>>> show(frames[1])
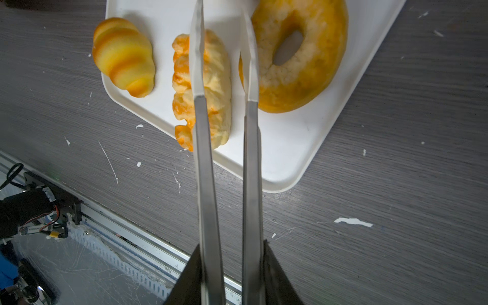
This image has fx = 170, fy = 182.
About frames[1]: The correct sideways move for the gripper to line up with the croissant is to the left.
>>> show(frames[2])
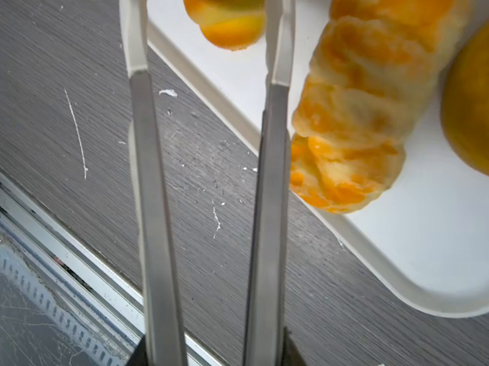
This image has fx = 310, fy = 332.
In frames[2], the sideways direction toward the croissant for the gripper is right.
